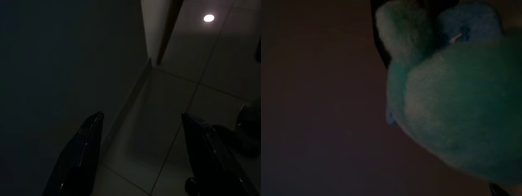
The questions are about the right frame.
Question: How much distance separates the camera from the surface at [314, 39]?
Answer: 14.9 in.

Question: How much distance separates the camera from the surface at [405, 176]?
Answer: 16.5 in.

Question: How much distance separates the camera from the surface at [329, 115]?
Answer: 14.2 in.

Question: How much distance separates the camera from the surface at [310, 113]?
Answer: 13.4 in.

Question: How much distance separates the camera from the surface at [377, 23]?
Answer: 2.9 in.

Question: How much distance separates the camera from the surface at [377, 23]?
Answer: 2.9 in.

